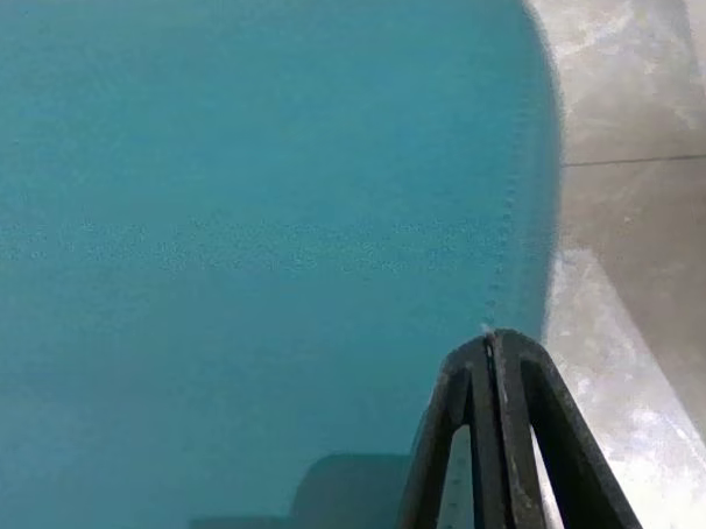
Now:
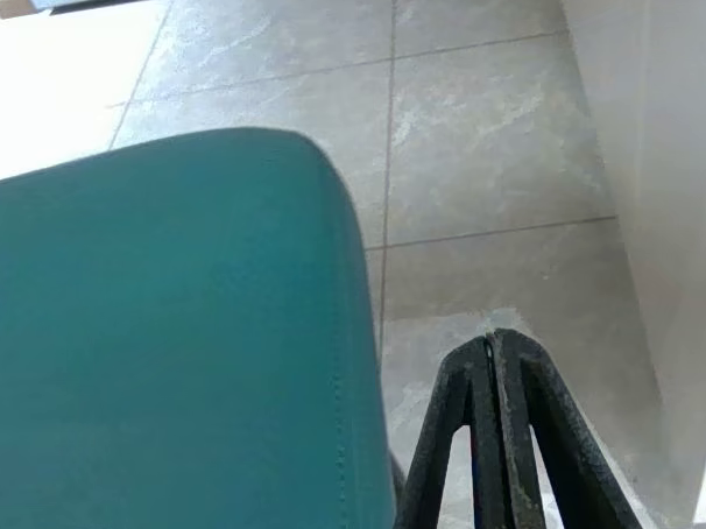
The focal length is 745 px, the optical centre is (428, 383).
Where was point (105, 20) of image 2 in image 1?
out of view
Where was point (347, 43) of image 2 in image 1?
out of view
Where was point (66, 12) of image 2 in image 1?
out of view
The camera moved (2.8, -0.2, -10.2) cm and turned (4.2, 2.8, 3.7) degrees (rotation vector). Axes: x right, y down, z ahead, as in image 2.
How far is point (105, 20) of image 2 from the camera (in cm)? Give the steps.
In image 1: out of view, so can't triangulate
Depth ≈ 178.0 cm
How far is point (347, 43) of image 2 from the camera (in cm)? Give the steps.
In image 1: out of view, so can't triangulate
Depth ≈ 158.3 cm
